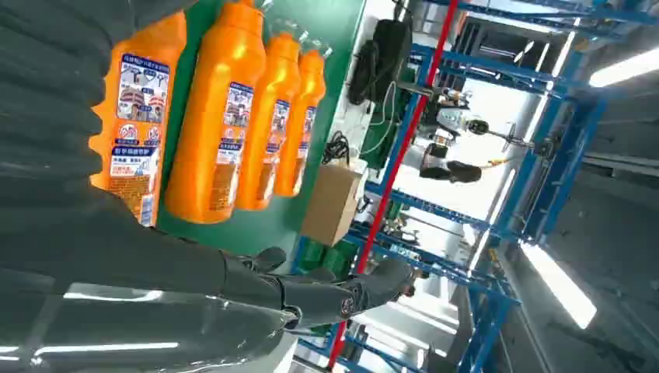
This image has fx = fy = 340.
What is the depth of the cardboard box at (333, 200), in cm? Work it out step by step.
Actual span ≈ 24.3 cm
Endpoints: (321, 242), (344, 167)
Span in pixels = √((344 - 321)² + (242 - 167)²) = 78 px
Distance = focal length × actual span / span in pixels = 340 × 24.3 / 78 = 105.9 cm
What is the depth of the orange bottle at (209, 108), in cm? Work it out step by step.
Actual span ≈ 7.3 cm
Endpoints: (187, 103), (248, 117)
Span in pixels = √((248 - 187)² + (117 - 103)²) = 63 px
Distance = focal length × actual span / span in pixels = 340 × 7.3 / 63 = 39.4 cm
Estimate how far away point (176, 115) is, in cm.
40.1
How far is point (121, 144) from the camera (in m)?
0.27
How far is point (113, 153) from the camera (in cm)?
27.0
